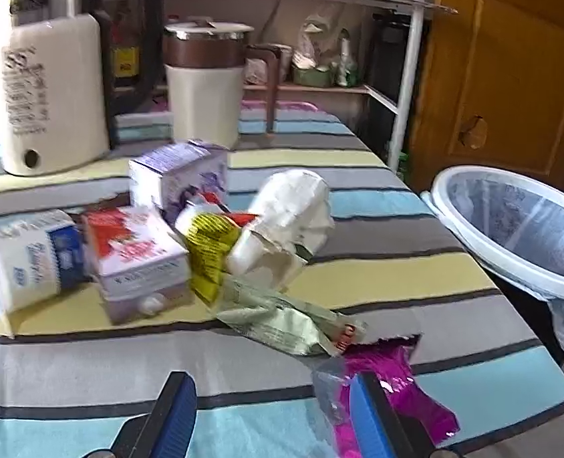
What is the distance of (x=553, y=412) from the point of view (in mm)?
177

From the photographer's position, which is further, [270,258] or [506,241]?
[506,241]

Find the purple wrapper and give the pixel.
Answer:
(387, 389)

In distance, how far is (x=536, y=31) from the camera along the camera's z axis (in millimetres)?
1117

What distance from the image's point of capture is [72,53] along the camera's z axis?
0.345 m

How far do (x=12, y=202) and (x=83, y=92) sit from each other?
0.133 meters

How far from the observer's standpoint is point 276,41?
1382 mm

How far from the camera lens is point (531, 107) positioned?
1277mm

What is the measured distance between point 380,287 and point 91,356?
0.602 feet

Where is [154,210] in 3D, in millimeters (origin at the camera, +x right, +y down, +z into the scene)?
(-84, -13, 263)

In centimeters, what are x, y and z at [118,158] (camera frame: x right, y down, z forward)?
(-17.7, -8.0, 41.9)

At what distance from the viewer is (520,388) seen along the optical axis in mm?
193

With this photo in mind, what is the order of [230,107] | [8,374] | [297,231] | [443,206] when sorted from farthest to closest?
[230,107] > [443,206] > [297,231] > [8,374]

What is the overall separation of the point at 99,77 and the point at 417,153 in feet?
3.808

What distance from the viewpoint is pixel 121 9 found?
109.6 centimetres

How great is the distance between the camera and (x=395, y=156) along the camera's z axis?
47.52 inches

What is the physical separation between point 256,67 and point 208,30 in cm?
93.3

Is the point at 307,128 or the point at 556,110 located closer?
the point at 307,128
